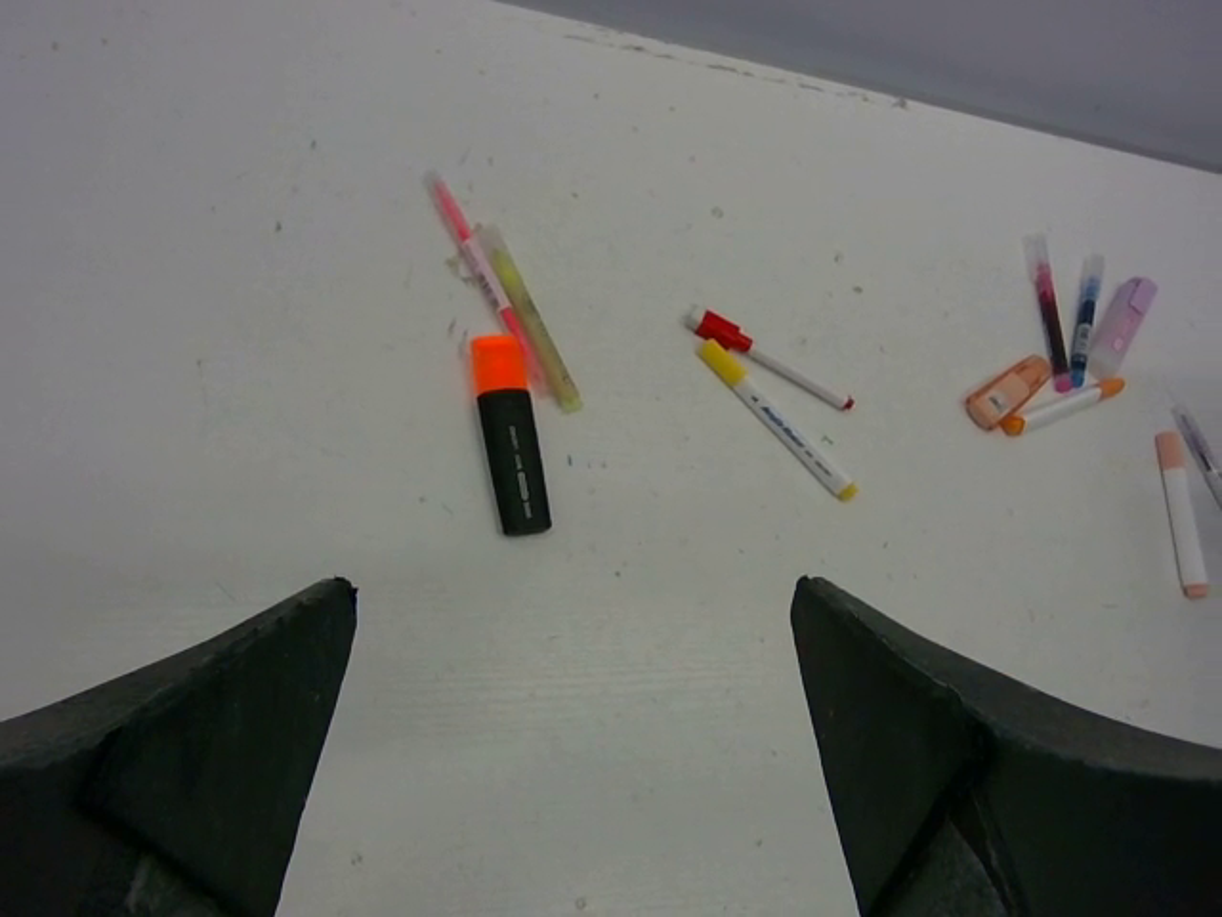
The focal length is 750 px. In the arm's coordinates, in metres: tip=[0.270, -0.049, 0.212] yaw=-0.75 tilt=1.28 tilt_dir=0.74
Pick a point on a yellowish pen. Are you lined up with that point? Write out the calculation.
Yellowish pen: at (554, 367)
Where the gripper would land, going straight down: (476, 707)
Offset right in the image ≈ 0.027 m
Offset up in the image ≈ 0.175 m
Image right, in the arm's axes = (cos(yaw), sin(yaw)) = (cos(-0.75), sin(-0.75)) = (0.732, -0.682)
Image up, in the arm's axes = (-sin(yaw), cos(yaw)) = (0.682, 0.732)
Move = offset right × image right + offset up × image up = 0.027 × (0.732, -0.682) + 0.175 × (0.682, 0.732) = (0.139, 0.110) m
Goal = tip + move = (0.270, -0.049) + (0.139, 0.110) = (0.409, 0.061) m
Length of the move = √(0.139² + 0.110²) = 0.177 m
Lined up (within 0.02 m)? 0.177 ≥ 0.02, so no
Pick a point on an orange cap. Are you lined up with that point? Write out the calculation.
Orange cap: at (499, 358)
Where the gripper would land, going straight down: (476, 707)
Offset right in the image ≈ -0.002 m
Offset up in the image ≈ 0.170 m
Image right, in the arm's axes = (cos(yaw), sin(yaw)) = (cos(-0.75), sin(-0.75)) = (0.732, -0.682)
Image up, in the arm's axes = (-sin(yaw), cos(yaw)) = (0.682, 0.732)
Move = offset right × image right + offset up × image up = -0.002 × (0.732, -0.682) + 0.170 × (0.682, 0.732) = (0.114, 0.126) m
Goal = tip + move = (0.270, -0.049) + (0.114, 0.126) = (0.384, 0.077) m
Length of the move = √(0.114² + 0.126²) = 0.170 m
Lined up (within 0.02 m)? 0.170 ≥ 0.02, so no
